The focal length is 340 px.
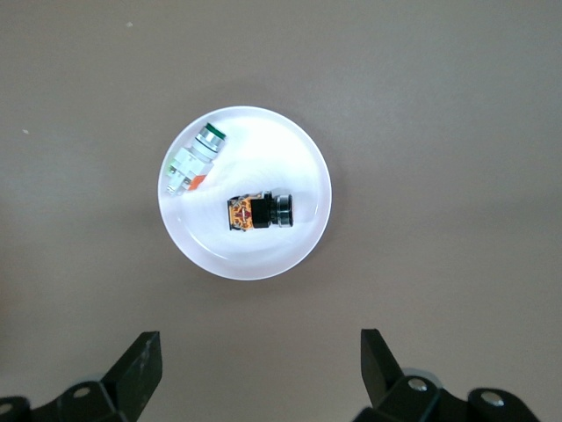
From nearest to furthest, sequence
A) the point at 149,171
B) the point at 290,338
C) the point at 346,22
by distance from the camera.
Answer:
the point at 346,22 < the point at 149,171 < the point at 290,338

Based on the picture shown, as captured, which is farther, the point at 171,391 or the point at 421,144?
the point at 171,391

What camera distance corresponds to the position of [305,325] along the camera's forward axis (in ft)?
1.311

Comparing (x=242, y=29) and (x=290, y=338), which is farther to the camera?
(x=290, y=338)

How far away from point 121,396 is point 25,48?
40.8cm

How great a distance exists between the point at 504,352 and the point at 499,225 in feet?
0.500

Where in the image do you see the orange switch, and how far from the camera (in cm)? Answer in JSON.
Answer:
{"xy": [259, 212], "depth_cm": 34.8}

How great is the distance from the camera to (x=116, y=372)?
11.5 centimetres

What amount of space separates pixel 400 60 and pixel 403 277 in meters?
0.232

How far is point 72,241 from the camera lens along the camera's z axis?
39.7 centimetres

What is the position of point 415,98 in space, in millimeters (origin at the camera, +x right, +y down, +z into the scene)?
(137, -117, 349)

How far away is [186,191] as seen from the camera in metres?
0.371

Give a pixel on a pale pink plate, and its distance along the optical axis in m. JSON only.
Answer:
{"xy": [264, 257], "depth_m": 0.383}

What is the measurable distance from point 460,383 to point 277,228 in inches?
11.35

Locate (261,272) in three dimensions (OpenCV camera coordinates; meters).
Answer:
(-0.024, 0.066, 0.379)

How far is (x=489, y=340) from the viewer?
39.1 centimetres

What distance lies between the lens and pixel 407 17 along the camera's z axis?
336 mm

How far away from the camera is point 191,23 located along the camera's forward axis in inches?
13.70

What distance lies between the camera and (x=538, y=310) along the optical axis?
38.1cm
